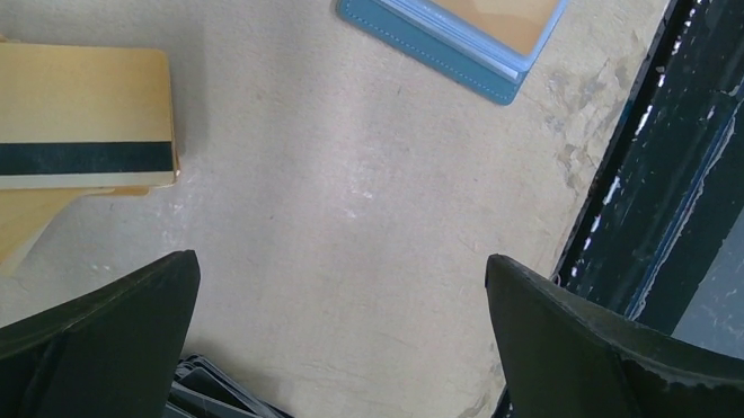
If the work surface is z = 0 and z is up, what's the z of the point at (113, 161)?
1 in
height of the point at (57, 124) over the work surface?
1 in
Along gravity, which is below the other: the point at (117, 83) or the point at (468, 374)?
The point at (468, 374)
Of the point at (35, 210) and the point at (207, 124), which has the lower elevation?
The point at (207, 124)
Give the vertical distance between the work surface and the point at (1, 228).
1 in
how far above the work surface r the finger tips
4 in
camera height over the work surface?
9 in
